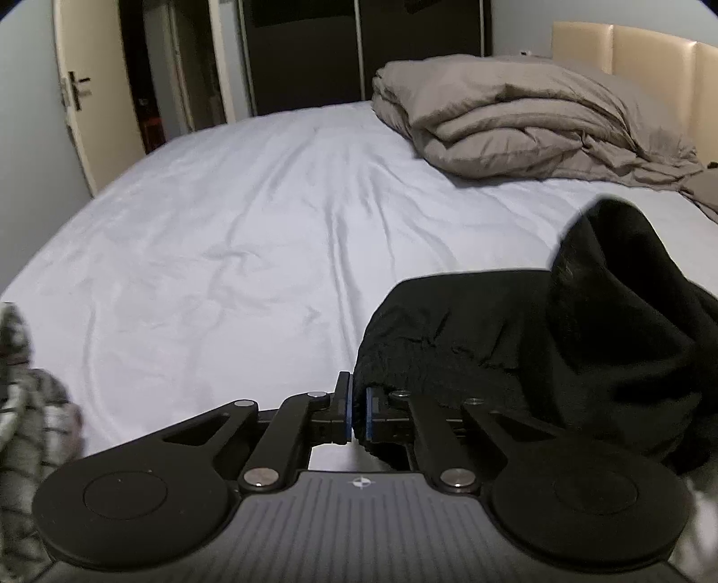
Depth check: is the spot at (x=453, y=233) in front of the folded beige duvet near (x=515, y=120) from the camera's point of view? Reply YES or NO. It may not be in the frame, in which case answer None. YES.
Give the pixel coordinates of a white bed sheet. It may not be in the frame, in which case answer None. (x=225, y=224)
